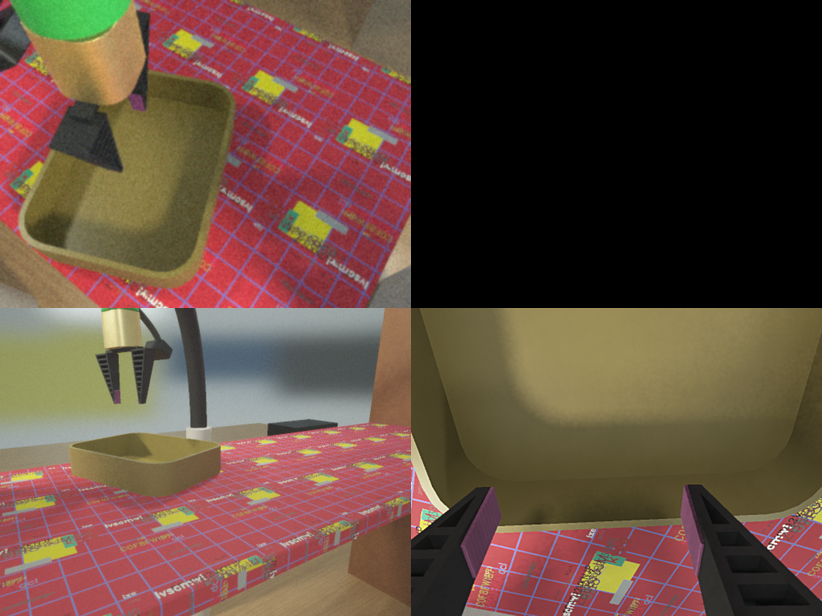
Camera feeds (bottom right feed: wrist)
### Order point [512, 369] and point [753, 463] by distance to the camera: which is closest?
point [512, 369]

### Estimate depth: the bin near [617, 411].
about 25.0 centimeters

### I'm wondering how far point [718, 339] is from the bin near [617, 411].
about 8.5 centimeters

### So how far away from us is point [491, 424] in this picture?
about 25.1 centimeters

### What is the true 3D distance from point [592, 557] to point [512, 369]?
about 19.8 centimeters

